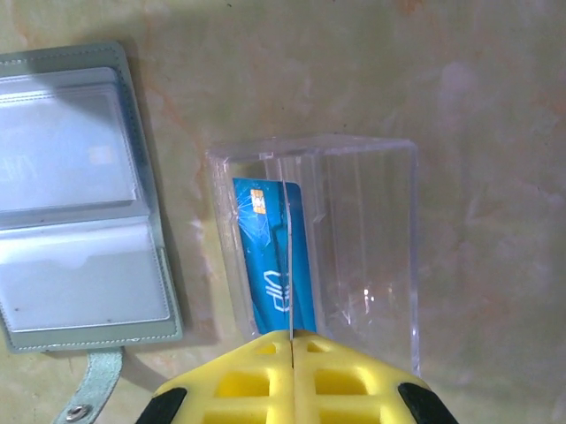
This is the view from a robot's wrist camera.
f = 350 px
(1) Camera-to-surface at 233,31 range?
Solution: About 6.3 inches
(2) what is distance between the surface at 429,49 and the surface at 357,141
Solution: About 2.1 inches
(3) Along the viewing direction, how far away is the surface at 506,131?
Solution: About 6.8 inches
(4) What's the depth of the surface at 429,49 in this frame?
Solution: About 6.3 inches
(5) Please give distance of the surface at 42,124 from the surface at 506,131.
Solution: About 8.8 inches
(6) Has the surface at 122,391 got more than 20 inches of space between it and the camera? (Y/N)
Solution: N
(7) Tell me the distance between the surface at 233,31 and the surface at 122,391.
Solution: About 8.8 inches
